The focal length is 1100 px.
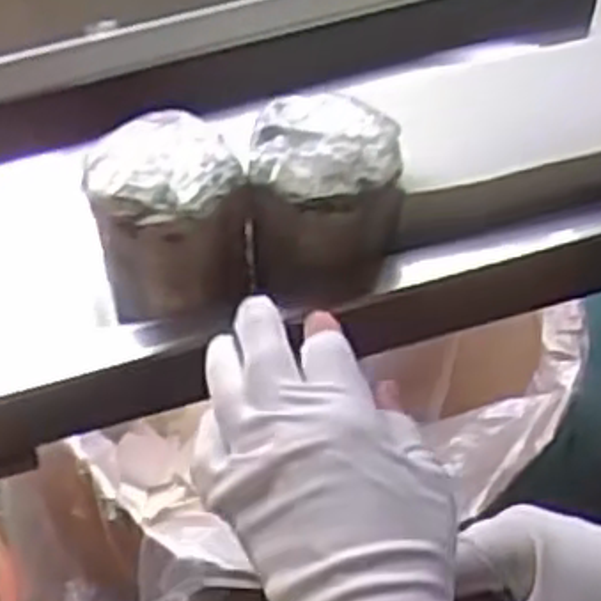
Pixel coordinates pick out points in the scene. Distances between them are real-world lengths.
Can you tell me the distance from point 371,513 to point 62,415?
0.254m

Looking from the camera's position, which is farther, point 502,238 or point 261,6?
point 261,6

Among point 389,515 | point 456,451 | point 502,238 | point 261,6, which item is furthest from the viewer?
point 456,451

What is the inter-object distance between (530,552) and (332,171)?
235 mm

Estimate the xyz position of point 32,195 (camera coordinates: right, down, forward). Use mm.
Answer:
(-190, -74, 776)

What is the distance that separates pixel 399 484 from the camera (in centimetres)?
41.8

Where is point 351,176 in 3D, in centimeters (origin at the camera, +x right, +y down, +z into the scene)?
(2.8, -6.7, 60.1)

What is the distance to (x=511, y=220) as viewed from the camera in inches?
26.47

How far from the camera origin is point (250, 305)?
49.1 centimetres

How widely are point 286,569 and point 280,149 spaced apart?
0.274m

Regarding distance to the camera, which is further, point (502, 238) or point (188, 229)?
point (502, 238)

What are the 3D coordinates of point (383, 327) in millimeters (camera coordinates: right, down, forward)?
(48, 15, 636)

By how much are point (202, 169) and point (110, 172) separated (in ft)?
0.174

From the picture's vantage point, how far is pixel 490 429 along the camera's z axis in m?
1.053

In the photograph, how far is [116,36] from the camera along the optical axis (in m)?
0.761

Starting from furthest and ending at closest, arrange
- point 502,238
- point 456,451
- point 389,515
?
point 456,451, point 502,238, point 389,515

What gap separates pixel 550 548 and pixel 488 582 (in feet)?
0.100

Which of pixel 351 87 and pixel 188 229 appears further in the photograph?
pixel 351 87

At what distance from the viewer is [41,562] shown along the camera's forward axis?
105.2cm

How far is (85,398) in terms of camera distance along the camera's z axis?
0.603m

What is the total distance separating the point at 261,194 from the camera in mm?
596

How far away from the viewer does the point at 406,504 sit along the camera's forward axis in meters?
0.415

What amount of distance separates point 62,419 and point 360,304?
0.179m
